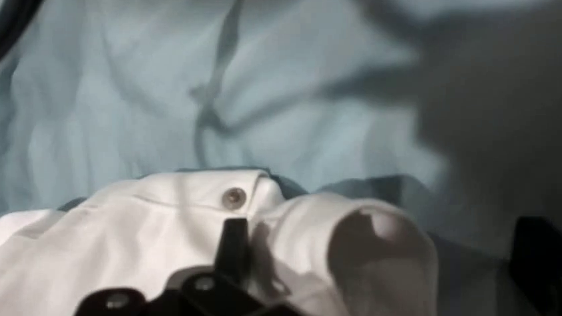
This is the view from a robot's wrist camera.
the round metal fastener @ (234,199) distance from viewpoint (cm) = 20
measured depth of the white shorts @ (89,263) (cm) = 21
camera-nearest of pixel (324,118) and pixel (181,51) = pixel (324,118)
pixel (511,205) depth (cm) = 15
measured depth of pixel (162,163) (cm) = 25
